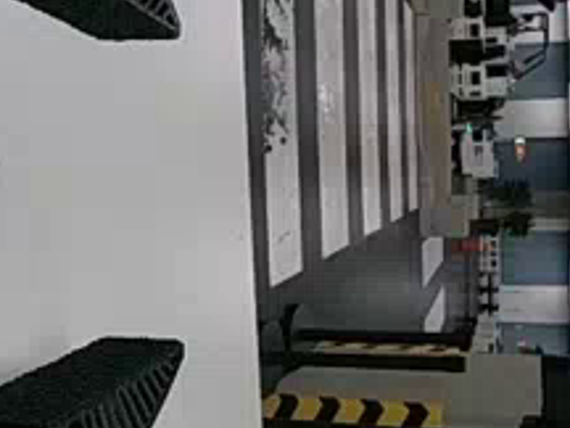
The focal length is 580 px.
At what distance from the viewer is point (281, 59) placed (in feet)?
9.234

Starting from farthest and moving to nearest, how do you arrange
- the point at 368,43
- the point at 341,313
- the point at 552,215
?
1. the point at 552,215
2. the point at 368,43
3. the point at 341,313

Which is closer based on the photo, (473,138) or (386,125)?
(386,125)

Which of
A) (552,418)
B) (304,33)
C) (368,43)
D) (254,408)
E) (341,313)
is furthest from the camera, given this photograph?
(368,43)

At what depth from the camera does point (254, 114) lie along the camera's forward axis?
2.552 metres

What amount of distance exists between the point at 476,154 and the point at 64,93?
9204 mm

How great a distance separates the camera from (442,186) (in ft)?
23.531

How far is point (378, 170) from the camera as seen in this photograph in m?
4.707

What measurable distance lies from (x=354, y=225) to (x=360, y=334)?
1292mm

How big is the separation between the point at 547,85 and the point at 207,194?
46.846ft

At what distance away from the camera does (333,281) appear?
3.609 meters

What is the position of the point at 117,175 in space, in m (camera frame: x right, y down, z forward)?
(-0.147, -0.035, 0.550)

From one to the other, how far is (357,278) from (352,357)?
1671mm

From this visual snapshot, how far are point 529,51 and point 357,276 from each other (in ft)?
36.900

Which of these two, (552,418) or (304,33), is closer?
(552,418)

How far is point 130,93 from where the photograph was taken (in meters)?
0.567

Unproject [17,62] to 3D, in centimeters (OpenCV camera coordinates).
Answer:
(-19.2, -11.1, 45.0)

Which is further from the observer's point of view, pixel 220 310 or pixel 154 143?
pixel 220 310

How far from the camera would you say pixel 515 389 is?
251.5cm

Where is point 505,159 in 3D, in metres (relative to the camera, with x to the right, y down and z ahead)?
(5.544, -1.355, 13.737)

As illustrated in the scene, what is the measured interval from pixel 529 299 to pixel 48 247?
48.749 ft

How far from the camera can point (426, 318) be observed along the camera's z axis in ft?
23.091

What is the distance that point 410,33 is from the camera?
6.035 meters
